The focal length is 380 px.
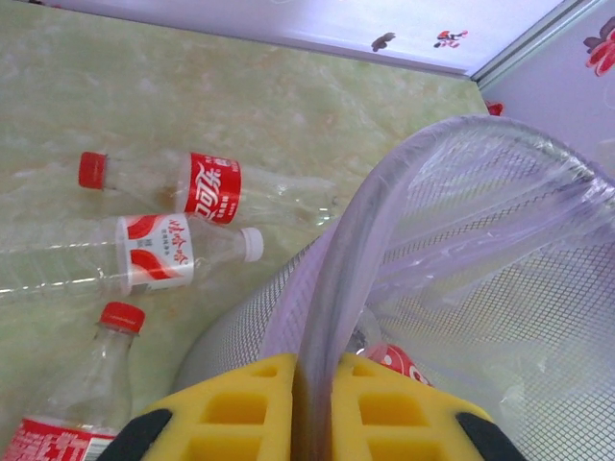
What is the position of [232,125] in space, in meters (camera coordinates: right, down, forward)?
(-0.087, -0.121, 0.436)

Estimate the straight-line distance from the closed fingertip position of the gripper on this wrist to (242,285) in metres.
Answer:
0.289

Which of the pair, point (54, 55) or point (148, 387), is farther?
point (54, 55)

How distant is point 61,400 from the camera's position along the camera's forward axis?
0.905ft

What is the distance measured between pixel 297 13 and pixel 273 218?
0.956 feet

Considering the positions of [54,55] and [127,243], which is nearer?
[127,243]

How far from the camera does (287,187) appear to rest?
1.359 ft

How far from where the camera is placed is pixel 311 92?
1.705 feet

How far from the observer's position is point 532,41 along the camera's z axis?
70.5 cm

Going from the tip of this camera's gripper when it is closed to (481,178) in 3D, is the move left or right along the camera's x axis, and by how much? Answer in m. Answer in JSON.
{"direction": "right", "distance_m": 0.086}

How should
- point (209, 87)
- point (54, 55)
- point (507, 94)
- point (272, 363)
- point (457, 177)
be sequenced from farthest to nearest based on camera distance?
point (507, 94) > point (209, 87) > point (54, 55) > point (457, 177) > point (272, 363)

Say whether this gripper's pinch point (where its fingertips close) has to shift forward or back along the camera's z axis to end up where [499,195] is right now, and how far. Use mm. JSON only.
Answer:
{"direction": "forward", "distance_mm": 106}

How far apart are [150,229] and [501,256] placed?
248 mm

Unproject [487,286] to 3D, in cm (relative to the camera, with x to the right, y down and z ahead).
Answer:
(11.8, 3.7, 24.7)

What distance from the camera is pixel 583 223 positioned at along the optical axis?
20.5 cm

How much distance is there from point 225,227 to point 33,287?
0.158 metres

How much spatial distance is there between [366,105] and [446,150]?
1.479 ft

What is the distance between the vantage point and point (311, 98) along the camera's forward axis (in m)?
0.516

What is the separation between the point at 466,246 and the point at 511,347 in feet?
0.287

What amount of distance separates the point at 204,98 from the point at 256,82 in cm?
8.0

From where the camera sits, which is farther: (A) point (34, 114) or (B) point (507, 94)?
(B) point (507, 94)

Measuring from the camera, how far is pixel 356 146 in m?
0.527

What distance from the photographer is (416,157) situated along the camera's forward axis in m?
0.123

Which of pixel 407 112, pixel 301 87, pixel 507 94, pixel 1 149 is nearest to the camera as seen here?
pixel 1 149

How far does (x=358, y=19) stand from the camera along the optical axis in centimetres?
54.8

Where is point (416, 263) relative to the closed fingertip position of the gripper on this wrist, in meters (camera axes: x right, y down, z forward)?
(0.068, -0.009, 0.142)

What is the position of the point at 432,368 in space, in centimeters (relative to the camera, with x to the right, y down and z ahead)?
(9.6, 10.6, 28.8)
